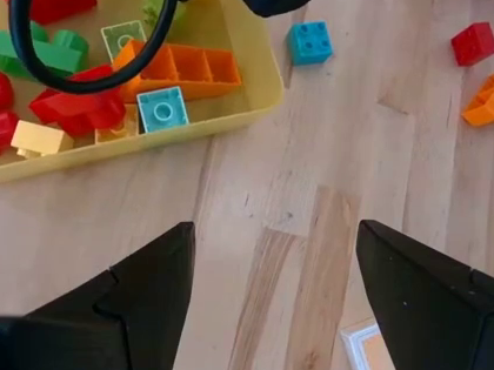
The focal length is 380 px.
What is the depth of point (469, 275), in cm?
7.2
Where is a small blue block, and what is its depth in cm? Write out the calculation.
Position in the image: (308, 41)
Endpoints: (289, 45), (330, 41)
Size in the image = sqrt((330 - 289)^2 + (45 - 41)^2) = 41 px
True size ≈ 3.7 cm
Distance = focal length * true size / size in the image = 380 * 3.7 / 41 = 34.3 cm
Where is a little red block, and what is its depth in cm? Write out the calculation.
Position in the image: (473, 44)
Endpoints: (466, 29), (482, 60)
Size in the image = sqrt((482 - 466)^2 + (60 - 29)^2) = 35 px
True size ≈ 3.5 cm
Distance = focal length * true size / size in the image = 380 * 3.5 / 35 = 38.0 cm
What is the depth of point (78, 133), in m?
0.295
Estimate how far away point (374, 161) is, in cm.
35.8
